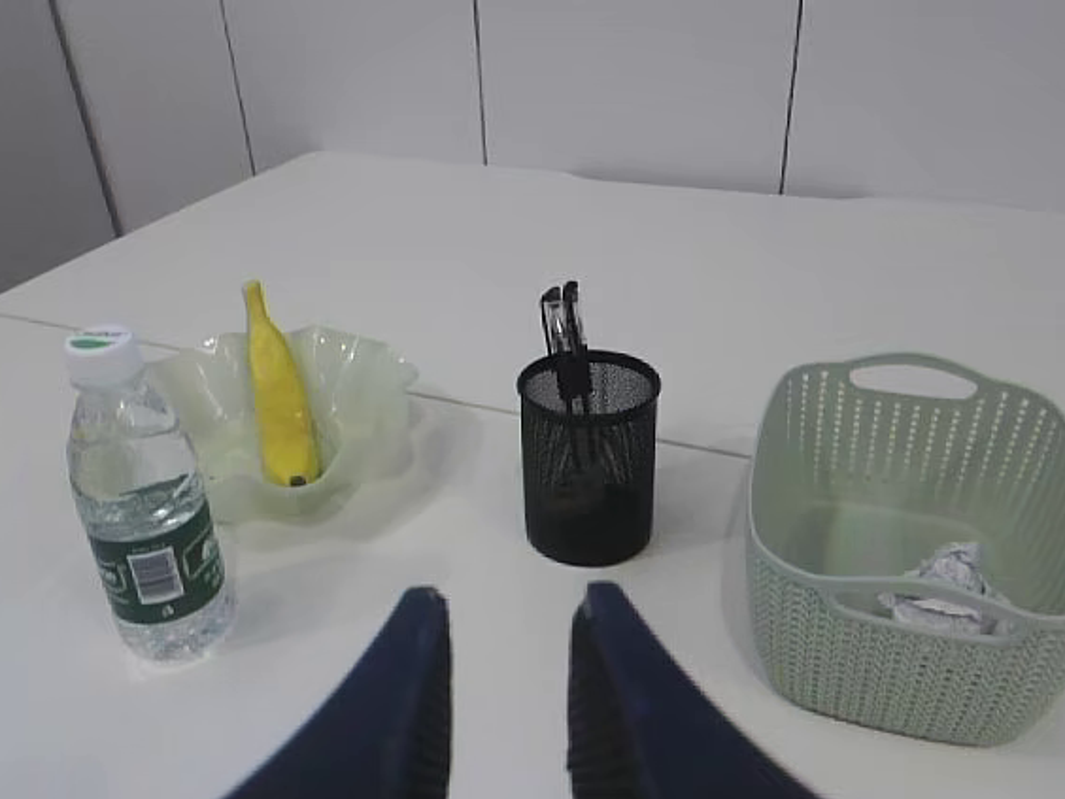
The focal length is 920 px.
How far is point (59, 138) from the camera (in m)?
1.581
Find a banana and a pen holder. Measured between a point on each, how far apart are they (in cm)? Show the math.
Banana: at (282, 410), depth ≈ 66.2 cm
Pen holder: at (590, 454), depth ≈ 51.0 cm
Difference in the image plane ≈ 20.9 cm
Depth difference = 66.2 − 51.0 = 15.2 cm
Total distance = √(difference in the image plane² + depth difference²) = √(20.9² + 15.2²) = 25.8 cm
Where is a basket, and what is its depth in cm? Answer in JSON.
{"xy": [871, 480], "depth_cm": 57.9}
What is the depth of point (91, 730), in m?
0.465
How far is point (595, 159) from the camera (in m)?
1.242
